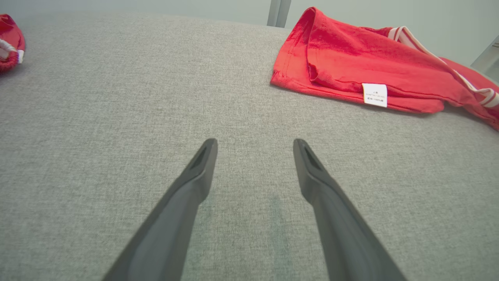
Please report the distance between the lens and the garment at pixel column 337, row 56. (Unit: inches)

about 9.9 inches

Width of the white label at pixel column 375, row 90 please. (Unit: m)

about 0.027 metres

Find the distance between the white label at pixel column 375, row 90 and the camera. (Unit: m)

about 0.207 metres

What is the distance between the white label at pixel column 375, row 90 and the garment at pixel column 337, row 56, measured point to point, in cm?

about 7.6 centimetres

